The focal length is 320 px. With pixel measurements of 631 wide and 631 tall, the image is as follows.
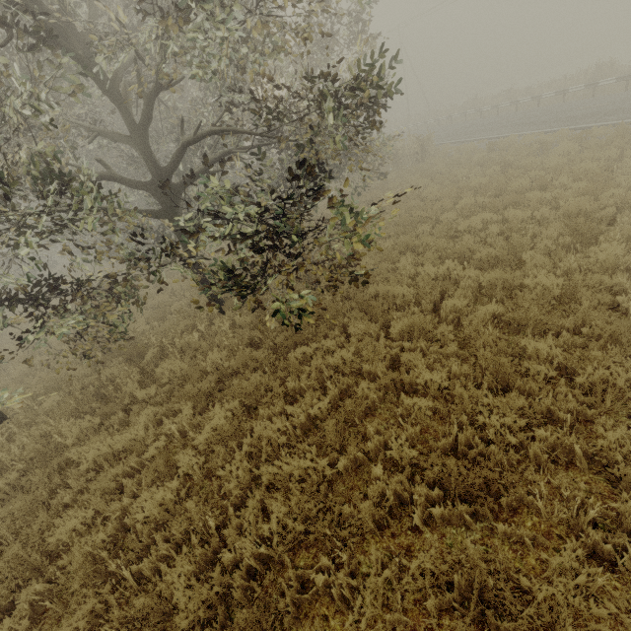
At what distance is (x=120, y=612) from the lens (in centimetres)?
369

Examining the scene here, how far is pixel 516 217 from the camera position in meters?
8.80

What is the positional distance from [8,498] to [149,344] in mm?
4540

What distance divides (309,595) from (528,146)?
19249 millimetres

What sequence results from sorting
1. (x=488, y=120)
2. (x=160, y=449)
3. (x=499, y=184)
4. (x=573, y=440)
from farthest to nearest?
1. (x=488, y=120)
2. (x=499, y=184)
3. (x=160, y=449)
4. (x=573, y=440)

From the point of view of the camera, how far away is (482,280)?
6.68m

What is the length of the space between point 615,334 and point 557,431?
1769 mm

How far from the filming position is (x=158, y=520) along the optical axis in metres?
4.23

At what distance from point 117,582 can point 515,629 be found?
466cm

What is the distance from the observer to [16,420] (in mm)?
7961

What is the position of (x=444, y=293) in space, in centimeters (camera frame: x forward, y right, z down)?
(706, 288, -50)

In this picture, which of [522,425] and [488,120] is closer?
[522,425]

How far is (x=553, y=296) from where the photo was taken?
5.82 metres

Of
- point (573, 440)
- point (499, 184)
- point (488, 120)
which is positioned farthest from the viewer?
point (488, 120)

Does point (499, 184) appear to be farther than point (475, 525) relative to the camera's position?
Yes

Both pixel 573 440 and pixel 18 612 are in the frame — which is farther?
pixel 18 612

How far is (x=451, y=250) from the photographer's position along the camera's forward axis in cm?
820

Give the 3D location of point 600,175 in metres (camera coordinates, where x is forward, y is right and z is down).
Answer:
(9.24, 8.36, -4.12)

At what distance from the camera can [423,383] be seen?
5.00m

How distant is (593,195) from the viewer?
848cm

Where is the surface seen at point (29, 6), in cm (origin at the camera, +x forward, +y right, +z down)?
(528, -479, -517)

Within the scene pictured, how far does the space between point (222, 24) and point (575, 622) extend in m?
8.41
